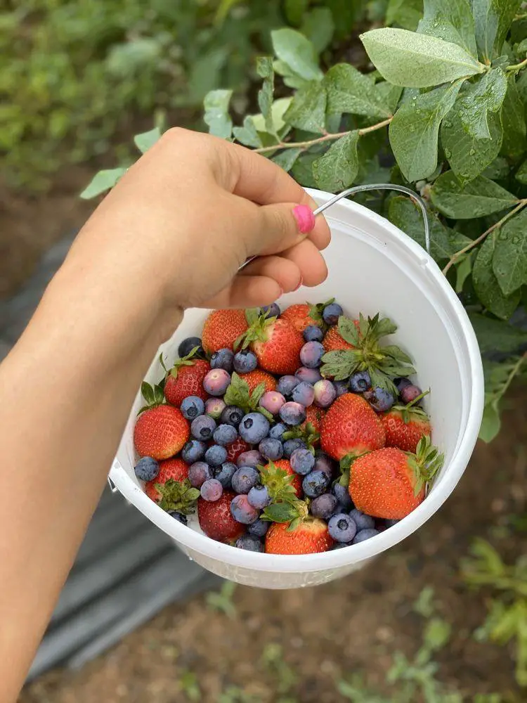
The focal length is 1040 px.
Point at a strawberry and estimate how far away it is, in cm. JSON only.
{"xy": [393, 479], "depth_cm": 55.3}
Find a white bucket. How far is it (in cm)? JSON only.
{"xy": [421, 334], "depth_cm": 60.4}
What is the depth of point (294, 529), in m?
0.561
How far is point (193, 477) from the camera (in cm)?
58.8
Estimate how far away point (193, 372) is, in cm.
61.5
